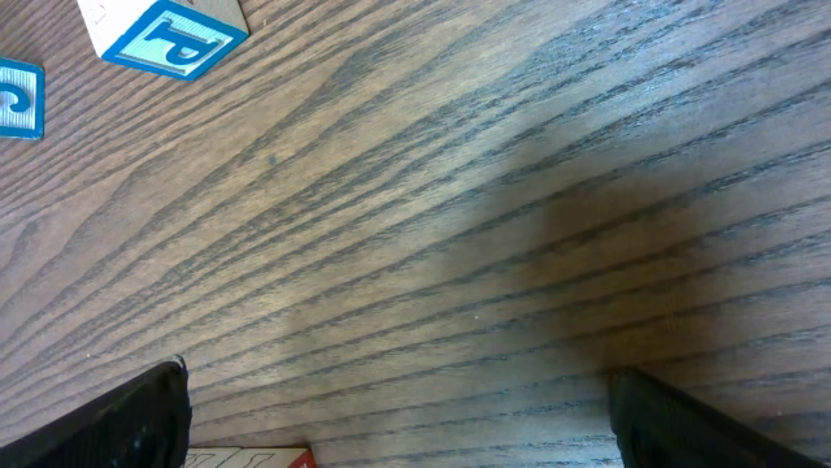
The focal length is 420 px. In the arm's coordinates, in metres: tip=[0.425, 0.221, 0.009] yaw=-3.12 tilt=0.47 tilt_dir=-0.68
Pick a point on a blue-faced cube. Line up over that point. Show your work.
Blue-faced cube: pixel (169, 38)
Where the gripper would land: (440, 349)
Gap right in the image ~ -0.075 m
Gap up in the image ~ 0.085 m
Image right, in the arm's axes = (cos(yaw), sin(yaw)) = (cos(-3.12), sin(-3.12)) = (-1.000, -0.022)
Image up, in the arm's axes = (-sin(yaw), cos(yaw)) = (0.022, -1.000)
Move = gap right * image right + gap up * image up = -0.075 * (-1.000, -0.022) + 0.085 * (0.022, -1.000) = (0.077, -0.083) m
New position = tip + move = (0.425, 0.221) + (0.077, -0.083) = (0.502, 0.138) m
Length of the move = sqrt(0.077**2 + (-0.083)**2) = 0.113 m
Lined up before the move (within 0.02 m)? 0.113 >= 0.02, so no
